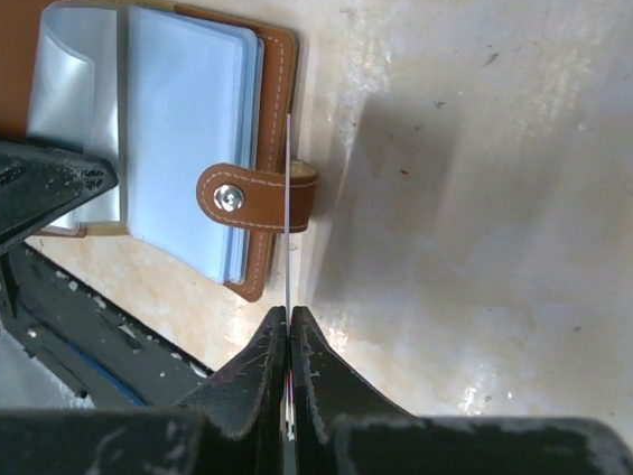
<question>Camera-to-point at [540, 186] range?</question>
<answer>12.6 cm</answer>
<question>What's the camera depth reading for the point at [482, 252]?</question>
<answer>14.2 cm</answer>
<question>How far is the point at [383, 239] from where the picture was taken?</question>
<answer>16.1 cm</answer>
<question>closer to camera: the point at [90, 283] or the point at [523, 142]?</question>
<answer>the point at [523, 142]</answer>
<question>What's the z-distance of the point at [533, 446] from the camera?</question>
<answer>3.2 cm</answer>
<question>How far off is the point at [548, 52] from whoever took this picture?</question>
<answer>11.5 cm</answer>
